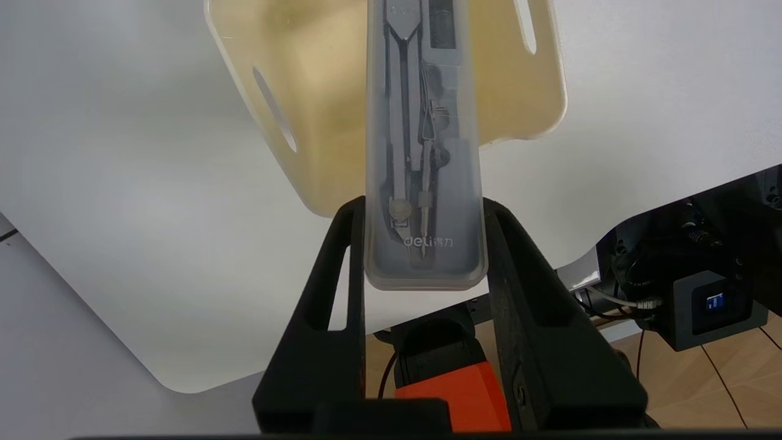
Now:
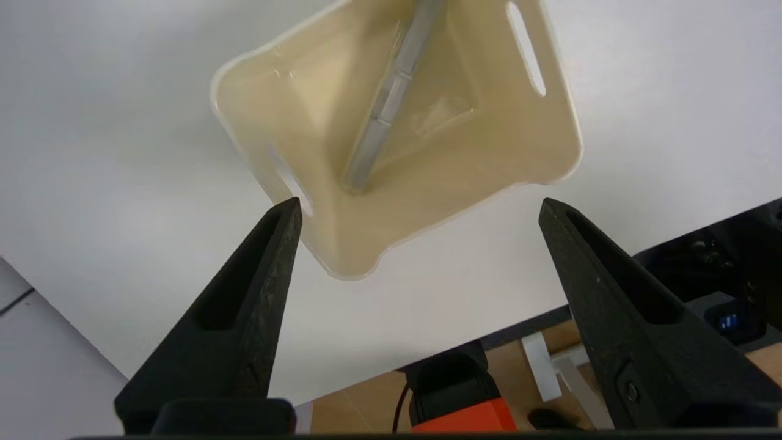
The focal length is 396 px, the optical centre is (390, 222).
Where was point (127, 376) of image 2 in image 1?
[110, 327]
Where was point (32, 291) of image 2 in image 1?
[15, 233]
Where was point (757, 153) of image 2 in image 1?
[748, 118]
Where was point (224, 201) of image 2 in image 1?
[212, 146]
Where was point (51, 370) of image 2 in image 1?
[32, 311]
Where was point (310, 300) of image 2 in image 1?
[296, 254]
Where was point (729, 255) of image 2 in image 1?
[719, 232]
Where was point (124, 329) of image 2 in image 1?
[109, 277]
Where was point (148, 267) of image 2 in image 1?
[134, 213]
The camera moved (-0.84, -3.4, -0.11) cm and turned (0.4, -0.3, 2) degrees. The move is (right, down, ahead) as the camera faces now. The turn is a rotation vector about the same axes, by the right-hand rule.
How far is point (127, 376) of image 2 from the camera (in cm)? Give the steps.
In image 1: (110, 327)
Lens distortion: small
With the camera's turn undone = (110, 327) rotated by (-0.4, 0.3, -2) degrees = (116, 339)
Disparity in y = 339 − 376 = -37 px
Pixels from centre = 339 − 222 = 117 px
Depth = (focal length × move down − pixels from centre × move ahead) / disparity = (396 × (-3.4) − 117 × (-0.11)) / (-37) = (-1346.4 − (-12.87)) / (-37) = -1333.53 / (-37) = 36.0 cm
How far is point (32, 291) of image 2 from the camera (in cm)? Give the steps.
In image 1: (15, 233)
Lens distortion: small
With the camera's turn undone = (15, 233) rotated by (-0.4, 0.3, -2) degrees = (19, 249)
Disparity in y = 249 − 291 = -42 px
Pixels from centre = 249 − 222 = 27 px
Depth = (focal length × move down − pixels from centre × move ahead) / disparity = (396 × (-3.4) − 27 × (-0.11)) / (-42) = (-1346.4 − (-2.97)) / (-42) = -1343.43 / (-42) = 32.0 cm
